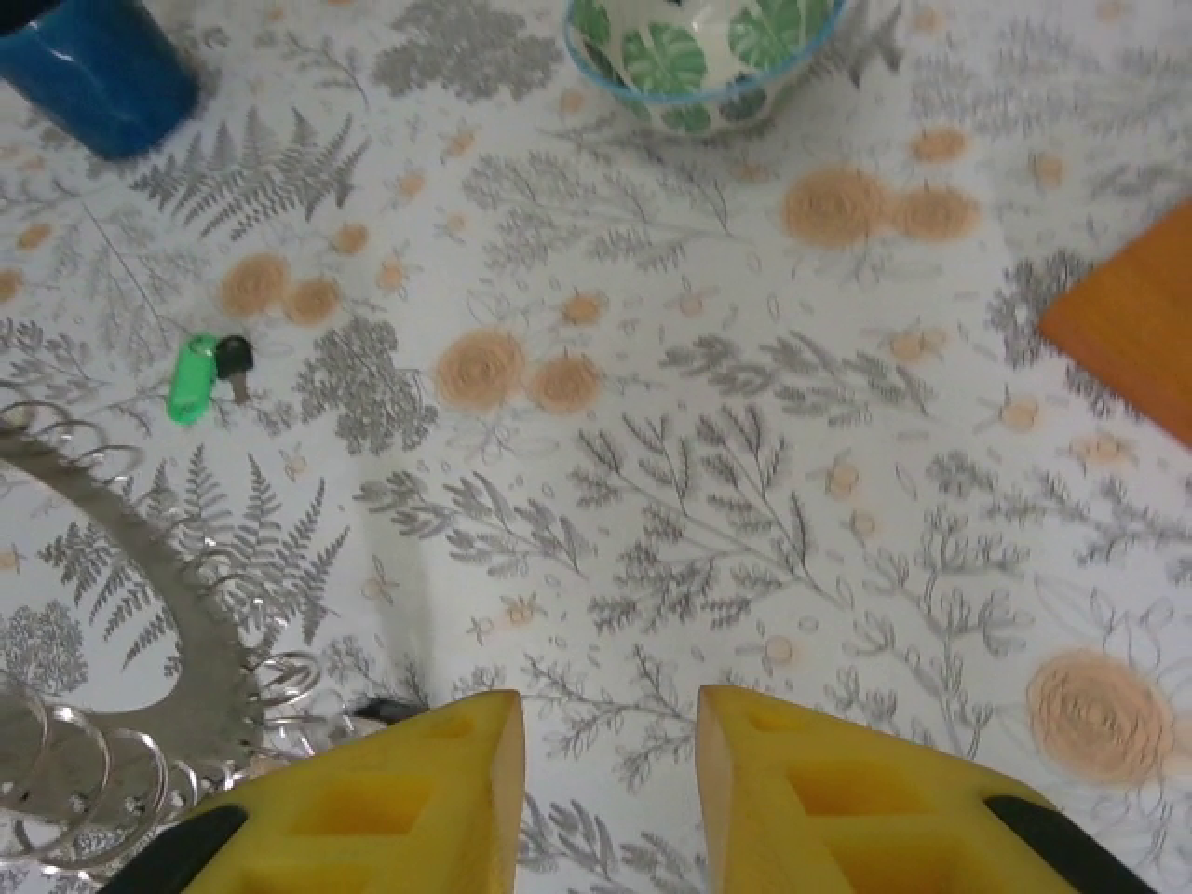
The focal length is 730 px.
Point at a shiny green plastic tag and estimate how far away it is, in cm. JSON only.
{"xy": [189, 401], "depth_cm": 35.0}
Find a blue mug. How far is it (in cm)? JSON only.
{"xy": [94, 64], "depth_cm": 39.4}
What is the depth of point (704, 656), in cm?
25.5
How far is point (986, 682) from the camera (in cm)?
23.3
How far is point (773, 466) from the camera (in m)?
0.28
